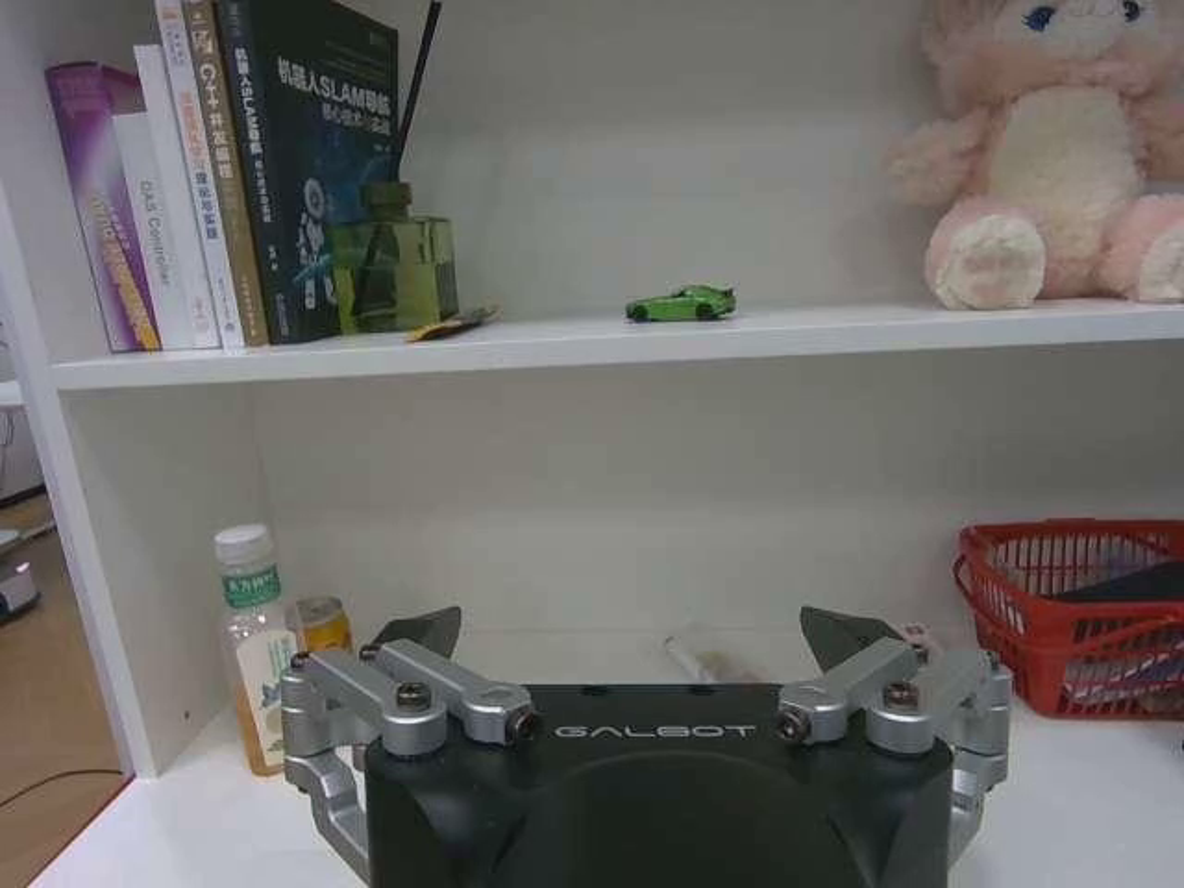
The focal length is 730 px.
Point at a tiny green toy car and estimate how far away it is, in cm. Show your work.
Position in the image: (696, 304)
Endpoints: (627, 307), (734, 300)
Apparent size = √((734 − 627)² + (307 − 300)²) = 107 px
Physical size ≈ 7.8 cm
Distance from the camera = focal length × physical size ÷ apparent size = 730 × 7.8 ÷ 107 = 53.2 cm
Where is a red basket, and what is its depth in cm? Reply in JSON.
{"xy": [1086, 661], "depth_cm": 58.1}
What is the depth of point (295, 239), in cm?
53.8
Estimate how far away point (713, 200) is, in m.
0.67
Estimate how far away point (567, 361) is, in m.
0.48
